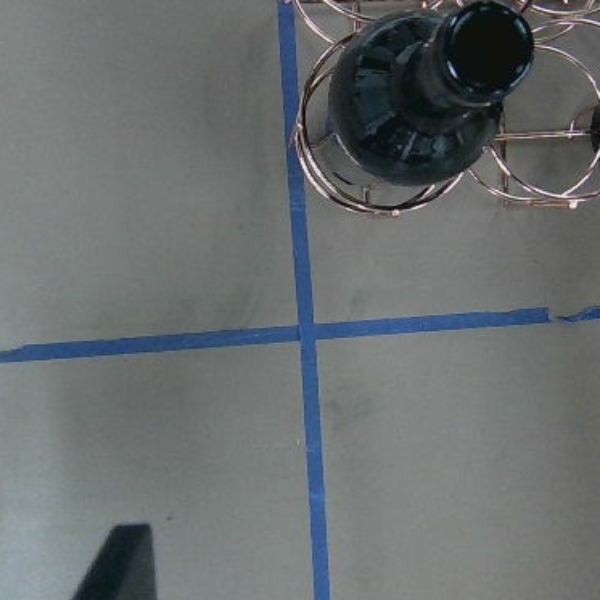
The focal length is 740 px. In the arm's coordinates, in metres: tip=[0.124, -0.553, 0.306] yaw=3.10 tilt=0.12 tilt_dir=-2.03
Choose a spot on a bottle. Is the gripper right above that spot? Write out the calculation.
Bottle: at (443, 63)
Spot straight below the gripper: (317, 365)
Gap right in the image ≈ 0.027 m
Gap up in the image ≈ 0.115 m
Image right, in the arm's axes = (cos(yaw), sin(yaw)) = (cos(3.10), sin(3.10)) = (-0.999, 0.042)
Image up, in the arm's axes = (-sin(yaw), cos(yaw)) = (-0.042, -0.999)
Move = gap right × image right + gap up × image up = 0.027 × (-0.999, 0.042) + 0.115 × (-0.042, -0.999) = (-0.032, -0.114) m
New position = tip + move = (0.124, -0.553) + (-0.032, -0.114) = (0.092, -0.667) m
Length of the move = √((-0.032)² + (-0.114)²) = 0.118 m
Lined up (within 0.02 m)? 0.118 ≥ 0.02, so no
